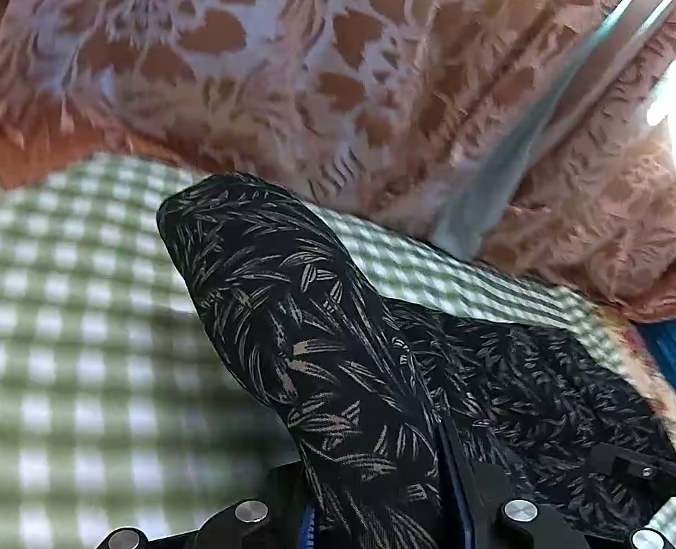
Question: Estimate how far the spot at pixel (368, 243) lies from the spot at pixel (400, 21) in the physical scene. Round it. Spell it out.
Answer: twenty-four centimetres

Question: Is the spot at pixel (153, 106) in excess of 71 centimetres from the lens?
Answer: no

Question: How far into the scene is the spot at pixel (400, 21), counting from the camera? Round it. Spell it out.
Answer: thirty-four centimetres

Question: For this image, determine the depth of the spot at pixel (150, 390). Round it. Spell it out.
Answer: twenty-one centimetres

Question: Relative to the camera, is the spot at pixel (379, 470) nearer than the spot at pixel (368, 243)?
Answer: yes

Question: Which sits in front relative to the camera, the spot at pixel (158, 78) or the spot at pixel (266, 347)?
Answer: the spot at pixel (266, 347)

